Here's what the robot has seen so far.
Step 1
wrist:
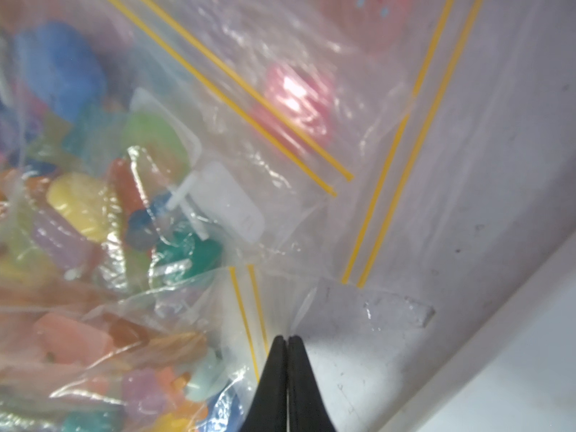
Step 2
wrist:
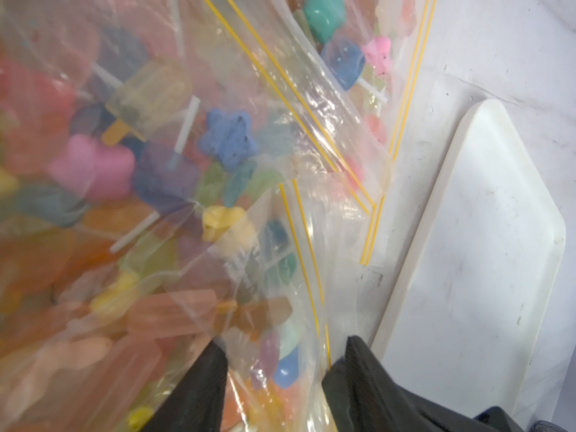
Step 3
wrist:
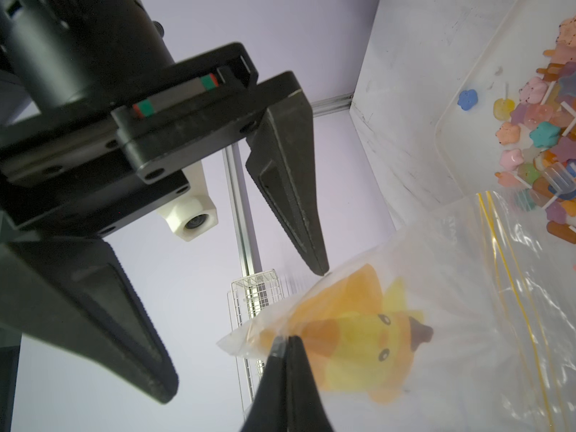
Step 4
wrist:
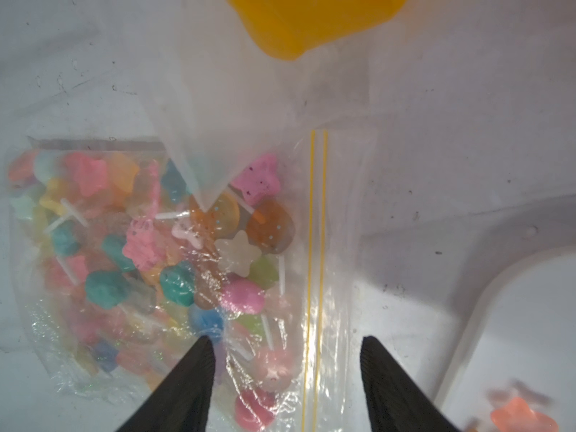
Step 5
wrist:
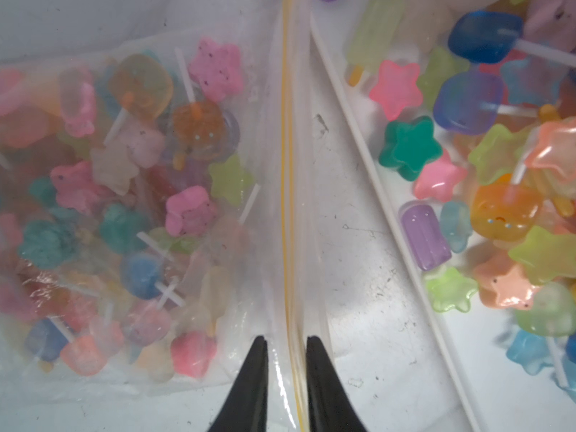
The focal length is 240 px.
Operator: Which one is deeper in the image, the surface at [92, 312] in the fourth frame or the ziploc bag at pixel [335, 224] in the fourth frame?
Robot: The surface at [92, 312] in the fourth frame is more distant.
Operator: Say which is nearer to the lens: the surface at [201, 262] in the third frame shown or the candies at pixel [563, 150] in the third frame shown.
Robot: It looks like the candies at pixel [563, 150] in the third frame shown is nearer.
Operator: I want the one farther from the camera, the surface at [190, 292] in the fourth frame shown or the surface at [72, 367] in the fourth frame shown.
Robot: The surface at [72, 367] in the fourth frame shown, I'd say.
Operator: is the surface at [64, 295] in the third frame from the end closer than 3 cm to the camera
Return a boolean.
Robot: false
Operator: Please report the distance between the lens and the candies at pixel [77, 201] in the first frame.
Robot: Depth: 7.0 cm.
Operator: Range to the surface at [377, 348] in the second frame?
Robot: It's roughly 17.2 cm from the lens.
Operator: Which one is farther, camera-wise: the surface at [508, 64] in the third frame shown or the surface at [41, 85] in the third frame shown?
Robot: Looks like the surface at [508, 64] in the third frame shown.
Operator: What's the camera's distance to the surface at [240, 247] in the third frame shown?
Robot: Close to 62.8 cm.
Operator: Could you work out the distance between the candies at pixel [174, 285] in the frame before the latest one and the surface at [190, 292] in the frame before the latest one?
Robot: 1.0 cm
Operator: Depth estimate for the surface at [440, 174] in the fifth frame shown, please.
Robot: 10.2 cm, roughly.
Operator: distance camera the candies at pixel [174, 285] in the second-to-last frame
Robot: Close to 12.9 cm.
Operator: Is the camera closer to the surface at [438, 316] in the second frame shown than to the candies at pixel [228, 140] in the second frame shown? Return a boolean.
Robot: false
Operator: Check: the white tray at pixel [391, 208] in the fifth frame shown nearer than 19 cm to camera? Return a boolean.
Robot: true
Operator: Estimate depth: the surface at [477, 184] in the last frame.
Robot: Close to 9.8 cm.
